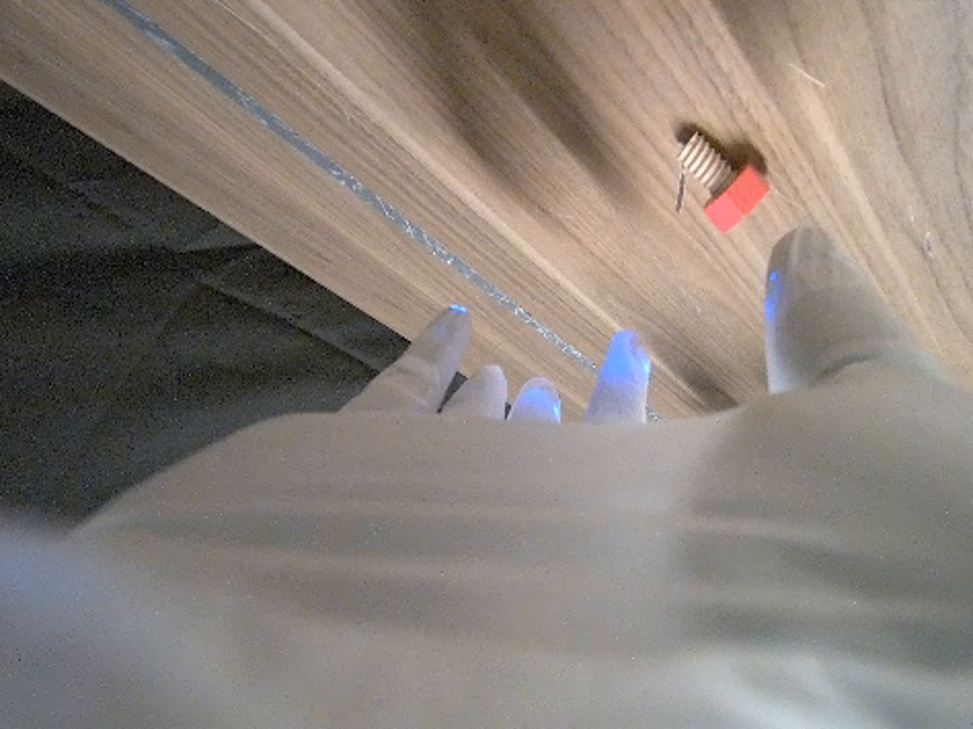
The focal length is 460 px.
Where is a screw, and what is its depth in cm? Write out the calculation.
Location: (737, 187)
Opposite edges: (684, 145), (749, 210)
Span in the image = sqrt((749 - 684)^2 + (210 - 145)^2) = 92 px
True span: about 3.4 cm
Depth = focal length * true span / span in the image = 460 * 3.4 / 92 = 17.0 cm
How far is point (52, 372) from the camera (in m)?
0.40
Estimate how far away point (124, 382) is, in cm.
42.7
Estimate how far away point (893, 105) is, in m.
0.14
